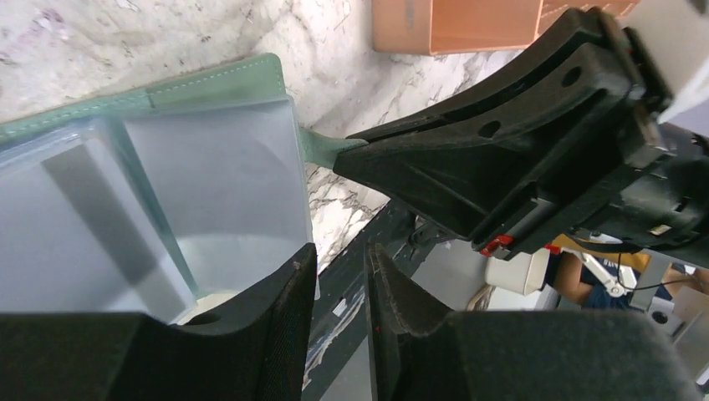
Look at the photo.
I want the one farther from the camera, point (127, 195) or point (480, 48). point (480, 48)
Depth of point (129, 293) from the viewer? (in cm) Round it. approximately 15 cm
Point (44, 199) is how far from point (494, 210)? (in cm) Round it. approximately 17 cm
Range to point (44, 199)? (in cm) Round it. approximately 12 cm
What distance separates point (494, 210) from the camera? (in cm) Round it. approximately 17 cm
